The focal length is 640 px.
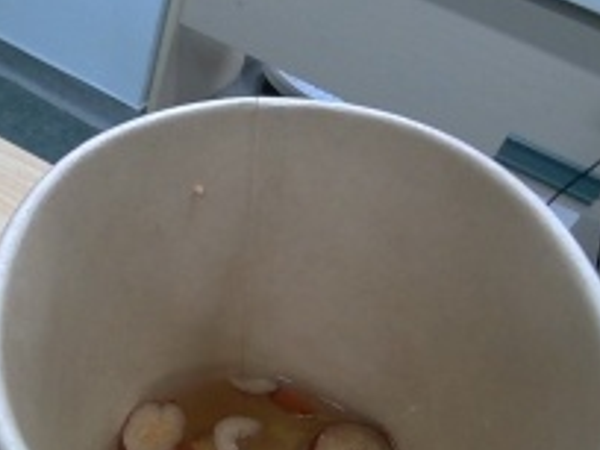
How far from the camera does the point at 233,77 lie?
2114mm

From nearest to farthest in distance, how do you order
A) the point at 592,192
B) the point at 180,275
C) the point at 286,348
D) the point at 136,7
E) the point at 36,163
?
the point at 180,275
the point at 286,348
the point at 36,163
the point at 592,192
the point at 136,7

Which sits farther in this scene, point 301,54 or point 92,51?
point 92,51

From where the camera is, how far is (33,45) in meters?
1.647

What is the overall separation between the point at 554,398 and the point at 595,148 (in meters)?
1.372

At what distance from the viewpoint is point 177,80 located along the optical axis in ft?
5.577

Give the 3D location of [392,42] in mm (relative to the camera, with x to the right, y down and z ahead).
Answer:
(184, -374, 1367)

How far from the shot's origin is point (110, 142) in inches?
3.43

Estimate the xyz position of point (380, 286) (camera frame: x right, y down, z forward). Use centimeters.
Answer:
(1.3, 1.1, 11.3)

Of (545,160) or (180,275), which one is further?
(545,160)

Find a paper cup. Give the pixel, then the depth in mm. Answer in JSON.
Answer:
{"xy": [313, 339], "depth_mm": 130}

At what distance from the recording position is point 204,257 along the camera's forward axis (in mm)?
114

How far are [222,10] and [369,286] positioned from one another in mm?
1450

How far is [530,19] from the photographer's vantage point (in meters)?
1.260

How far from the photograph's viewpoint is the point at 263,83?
216.3cm

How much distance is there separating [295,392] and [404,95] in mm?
1332

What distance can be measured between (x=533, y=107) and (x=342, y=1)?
43.7cm

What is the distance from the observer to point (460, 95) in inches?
53.96
